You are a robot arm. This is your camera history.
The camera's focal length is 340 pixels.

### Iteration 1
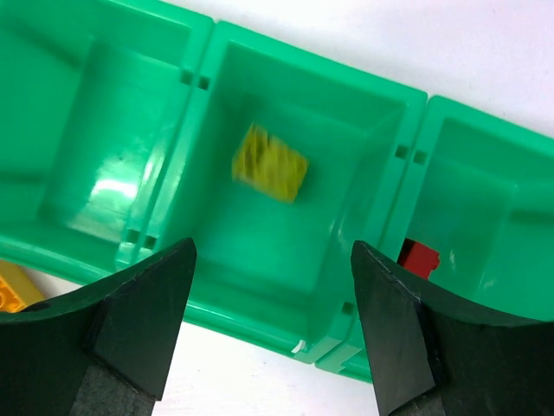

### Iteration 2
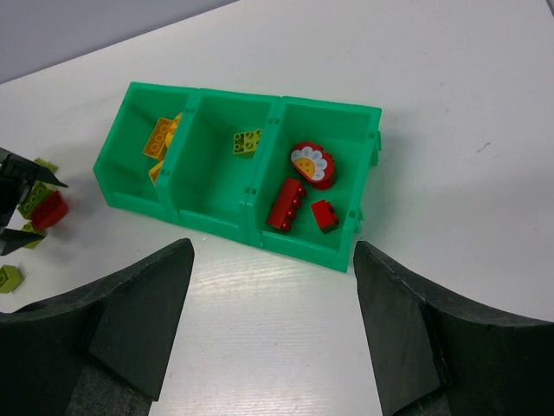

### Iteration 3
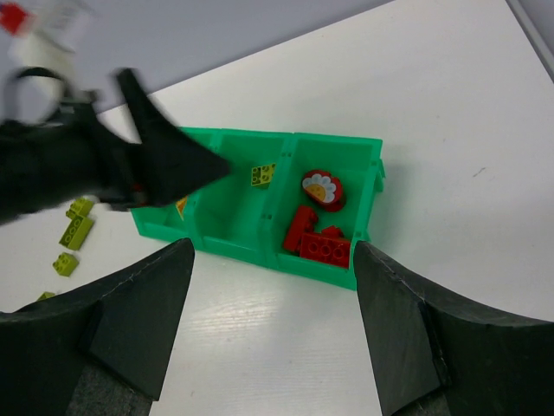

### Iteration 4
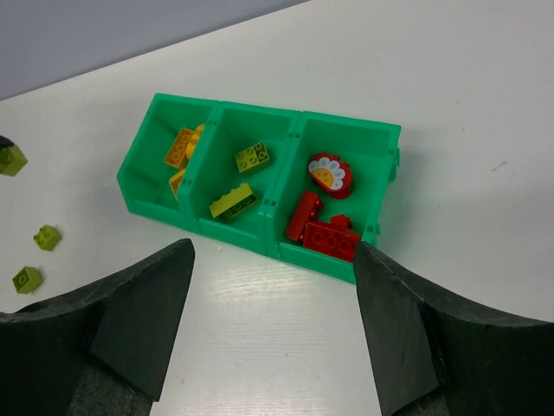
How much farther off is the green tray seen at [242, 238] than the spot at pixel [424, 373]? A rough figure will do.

0.35 metres.

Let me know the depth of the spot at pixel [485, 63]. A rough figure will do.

0.45 metres.

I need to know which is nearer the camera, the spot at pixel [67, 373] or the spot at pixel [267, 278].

The spot at pixel [67, 373].

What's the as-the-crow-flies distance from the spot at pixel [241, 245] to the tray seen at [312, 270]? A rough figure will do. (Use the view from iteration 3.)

0.10 metres.

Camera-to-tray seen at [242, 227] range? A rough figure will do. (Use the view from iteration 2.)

0.40 metres.

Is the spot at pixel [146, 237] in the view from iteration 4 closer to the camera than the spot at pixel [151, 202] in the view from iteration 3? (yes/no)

No.

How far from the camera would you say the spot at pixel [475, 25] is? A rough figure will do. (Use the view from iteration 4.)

0.47 metres.

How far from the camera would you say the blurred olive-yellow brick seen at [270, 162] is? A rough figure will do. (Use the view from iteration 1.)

0.23 metres.

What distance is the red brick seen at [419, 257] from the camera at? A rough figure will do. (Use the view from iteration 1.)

0.22 metres.

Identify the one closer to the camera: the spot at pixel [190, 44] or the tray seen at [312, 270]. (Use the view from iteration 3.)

The tray seen at [312, 270].

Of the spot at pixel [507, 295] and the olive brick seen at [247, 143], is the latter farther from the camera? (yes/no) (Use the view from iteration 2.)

Yes.

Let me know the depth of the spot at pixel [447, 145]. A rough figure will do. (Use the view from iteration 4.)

0.43 metres.

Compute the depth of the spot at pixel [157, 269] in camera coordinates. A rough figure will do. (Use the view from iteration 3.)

0.11 metres.

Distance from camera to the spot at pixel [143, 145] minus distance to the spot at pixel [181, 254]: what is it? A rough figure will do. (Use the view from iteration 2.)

0.38 metres.

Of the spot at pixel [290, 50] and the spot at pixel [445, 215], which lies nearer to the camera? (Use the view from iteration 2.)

The spot at pixel [445, 215].

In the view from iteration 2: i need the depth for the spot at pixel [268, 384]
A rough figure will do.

0.39 metres.

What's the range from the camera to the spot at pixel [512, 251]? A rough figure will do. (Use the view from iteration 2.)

0.36 metres.

